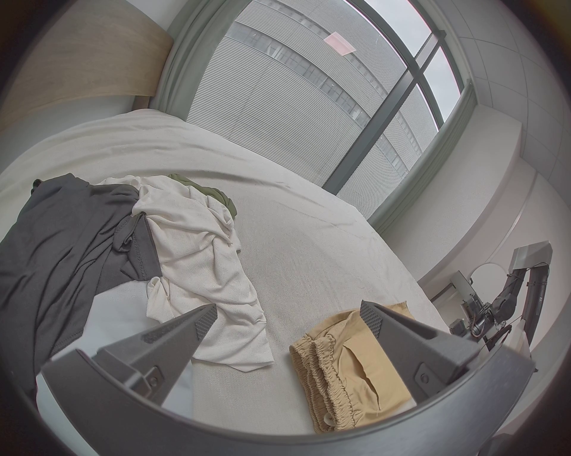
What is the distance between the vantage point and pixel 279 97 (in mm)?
882

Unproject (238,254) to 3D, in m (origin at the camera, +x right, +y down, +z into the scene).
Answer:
(-0.082, 0.047, 0.261)

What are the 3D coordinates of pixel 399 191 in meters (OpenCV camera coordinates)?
(1.284, -0.422, 1.470)

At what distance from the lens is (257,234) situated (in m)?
0.333

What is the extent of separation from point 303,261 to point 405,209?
197.2 centimetres

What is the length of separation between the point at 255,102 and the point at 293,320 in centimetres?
121.6

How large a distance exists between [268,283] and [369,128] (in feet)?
5.138

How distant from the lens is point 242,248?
0.915 feet

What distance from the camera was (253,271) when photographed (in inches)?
9.98

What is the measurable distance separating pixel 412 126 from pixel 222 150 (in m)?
1.870

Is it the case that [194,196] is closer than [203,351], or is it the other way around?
[203,351]

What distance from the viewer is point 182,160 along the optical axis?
372 mm

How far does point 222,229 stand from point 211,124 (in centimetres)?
101.6

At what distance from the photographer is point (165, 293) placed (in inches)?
5.06

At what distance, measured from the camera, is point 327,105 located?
0.996m

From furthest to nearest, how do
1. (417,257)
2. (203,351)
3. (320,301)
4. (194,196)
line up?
(417,257), (320,301), (194,196), (203,351)

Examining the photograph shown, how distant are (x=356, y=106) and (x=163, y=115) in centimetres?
142.6

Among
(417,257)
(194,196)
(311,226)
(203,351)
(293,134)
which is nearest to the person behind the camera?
(203,351)

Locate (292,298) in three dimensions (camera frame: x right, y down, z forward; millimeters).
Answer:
(13, 122, 254)

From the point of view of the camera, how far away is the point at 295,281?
11.39 inches

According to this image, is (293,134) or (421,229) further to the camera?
(421,229)

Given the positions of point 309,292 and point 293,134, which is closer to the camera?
point 309,292

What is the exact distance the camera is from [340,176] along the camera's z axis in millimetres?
1354
